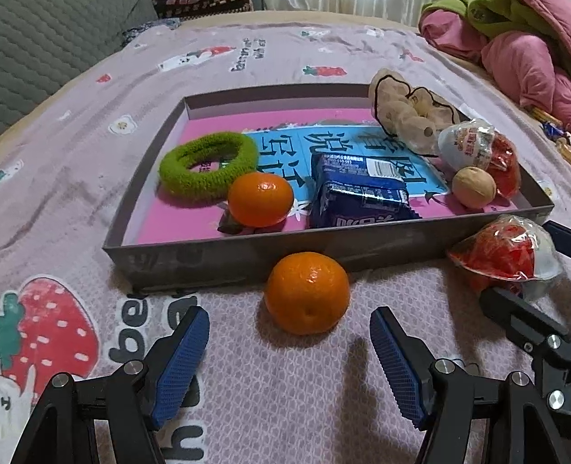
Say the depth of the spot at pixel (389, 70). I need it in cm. Roughly 21.4cm from the viewpoint.
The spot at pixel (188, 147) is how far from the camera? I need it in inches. Roughly 8.3in from the viewpoint.
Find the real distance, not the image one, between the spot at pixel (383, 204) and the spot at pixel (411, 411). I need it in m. Close to 0.106m.
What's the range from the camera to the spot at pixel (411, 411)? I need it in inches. Around 2.5in.
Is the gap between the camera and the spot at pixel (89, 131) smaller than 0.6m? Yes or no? yes
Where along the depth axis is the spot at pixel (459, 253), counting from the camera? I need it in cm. The depth is 13.5cm.
